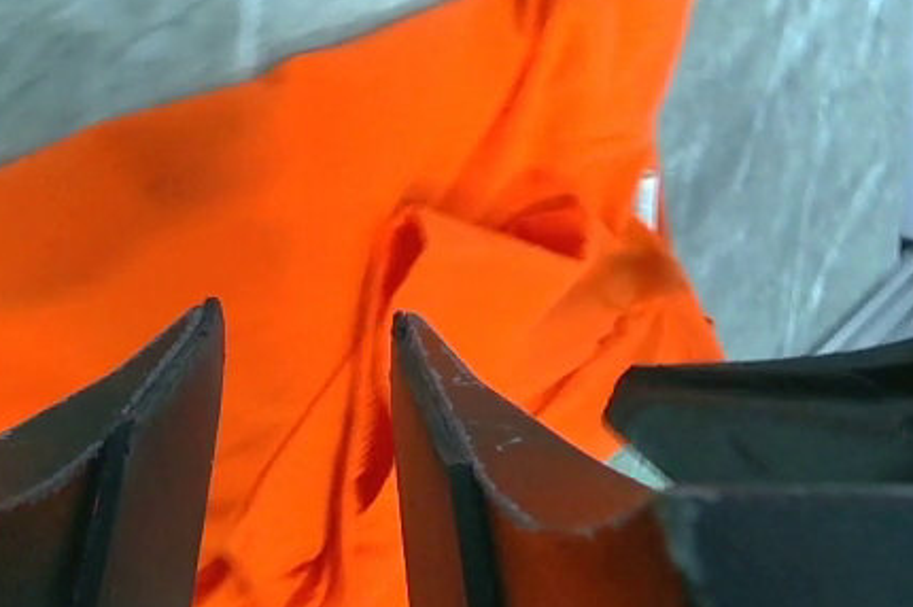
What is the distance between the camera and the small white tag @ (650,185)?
Approx. 12.3in

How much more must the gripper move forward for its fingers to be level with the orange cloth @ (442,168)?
Approx. 3.5in

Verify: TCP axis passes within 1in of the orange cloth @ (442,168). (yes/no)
No

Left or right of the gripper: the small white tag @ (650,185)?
Right

